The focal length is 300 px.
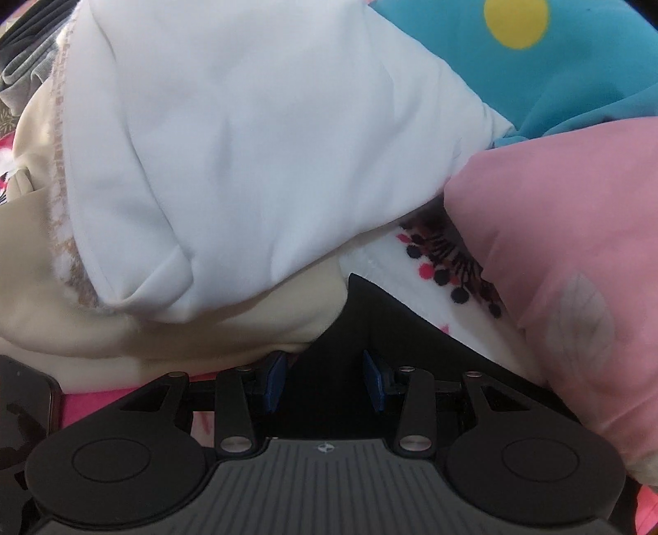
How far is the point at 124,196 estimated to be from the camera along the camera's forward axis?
0.231ft

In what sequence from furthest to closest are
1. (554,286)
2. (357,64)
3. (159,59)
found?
(357,64) → (554,286) → (159,59)

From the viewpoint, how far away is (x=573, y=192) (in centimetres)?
9.1

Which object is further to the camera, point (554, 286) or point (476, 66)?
point (476, 66)

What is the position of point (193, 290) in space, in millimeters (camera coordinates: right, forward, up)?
(-40, 86, -3)

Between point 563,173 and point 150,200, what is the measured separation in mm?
150

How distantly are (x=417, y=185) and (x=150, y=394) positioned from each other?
0.484 feet

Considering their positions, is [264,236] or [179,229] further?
[264,236]

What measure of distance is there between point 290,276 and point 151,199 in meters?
0.068

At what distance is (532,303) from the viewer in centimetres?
11.6

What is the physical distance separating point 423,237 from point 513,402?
0.430 feet

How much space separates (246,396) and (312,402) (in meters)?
0.054

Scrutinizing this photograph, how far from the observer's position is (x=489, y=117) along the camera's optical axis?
0.140 metres

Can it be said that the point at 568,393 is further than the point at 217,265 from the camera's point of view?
Yes

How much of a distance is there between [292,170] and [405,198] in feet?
0.223

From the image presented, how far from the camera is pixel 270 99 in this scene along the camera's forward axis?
10.0 centimetres

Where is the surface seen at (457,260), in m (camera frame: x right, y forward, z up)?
(0.079, 0.177, 0.013)

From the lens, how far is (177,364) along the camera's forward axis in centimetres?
12.1

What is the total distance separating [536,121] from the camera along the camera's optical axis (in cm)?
12.2

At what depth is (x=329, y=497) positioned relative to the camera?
0.043 metres

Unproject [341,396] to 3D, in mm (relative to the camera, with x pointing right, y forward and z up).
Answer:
(6, 129, -50)

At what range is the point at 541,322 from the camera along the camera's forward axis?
0.113m

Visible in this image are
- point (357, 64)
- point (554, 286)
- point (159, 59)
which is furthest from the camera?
point (357, 64)
